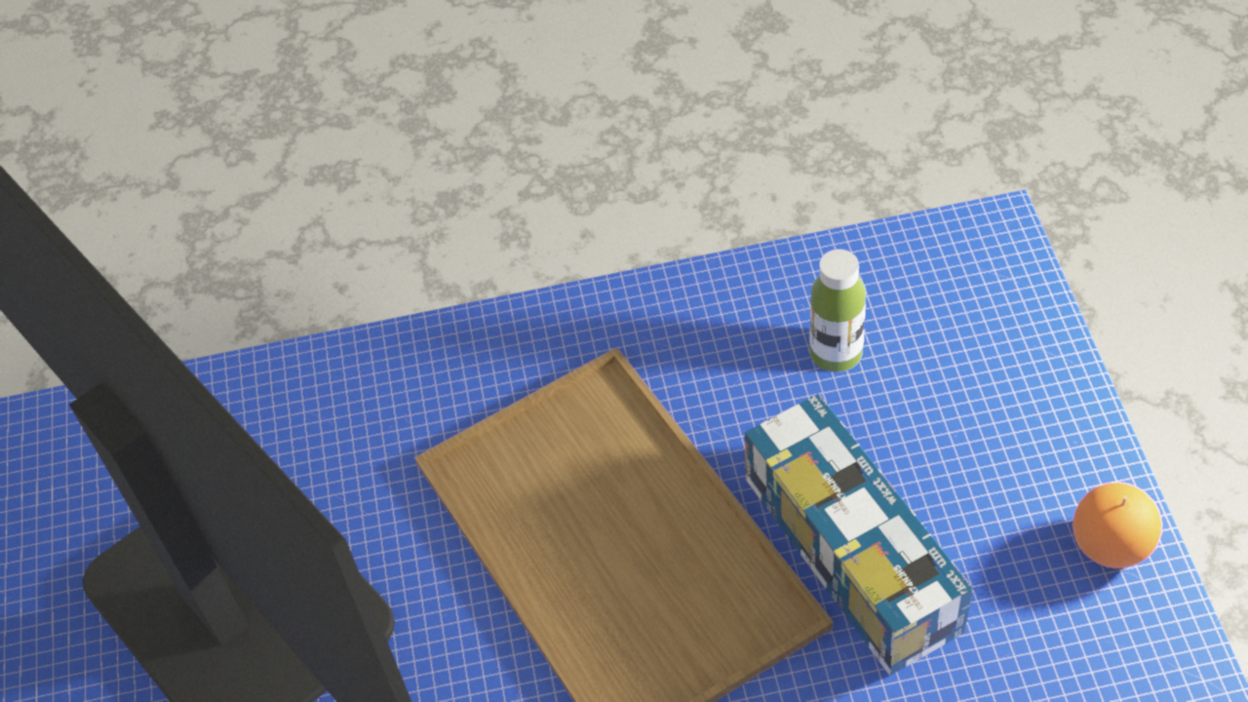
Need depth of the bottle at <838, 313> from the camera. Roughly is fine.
140cm
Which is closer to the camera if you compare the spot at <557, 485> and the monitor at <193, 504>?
the monitor at <193, 504>
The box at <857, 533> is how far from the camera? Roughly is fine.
129cm
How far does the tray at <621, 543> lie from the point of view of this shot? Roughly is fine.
138cm
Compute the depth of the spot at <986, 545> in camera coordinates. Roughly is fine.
136cm
